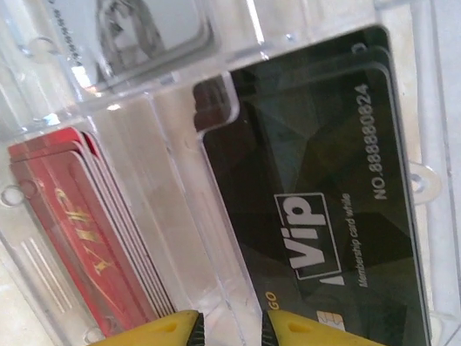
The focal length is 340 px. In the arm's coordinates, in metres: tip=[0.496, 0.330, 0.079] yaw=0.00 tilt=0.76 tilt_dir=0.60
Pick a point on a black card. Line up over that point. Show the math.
Black card: at (308, 163)
Spot straight below the gripper: (137, 274)
Offset right in the image ~ 0.018 m
Offset up in the image ~ 0.044 m
Image right, in the arm's axes = (cos(yaw), sin(yaw)) = (cos(0.00), sin(0.00)) = (1.000, 0.000)
Image up, in the arm's axes = (-sin(yaw), cos(yaw)) = (0.000, 1.000)
Move = offset right * image right + offset up * image up = 0.018 * (1.000, 0.000) + 0.044 * (0.000, 1.000) = (0.018, 0.044) m
Goal = tip + move = (0.496, 0.330) + (0.018, 0.044) = (0.514, 0.374) m
Length of the move = sqrt(0.018**2 + 0.044**2) = 0.048 m
Already lined up (within 0.02 m)? 0.048 >= 0.02, so no
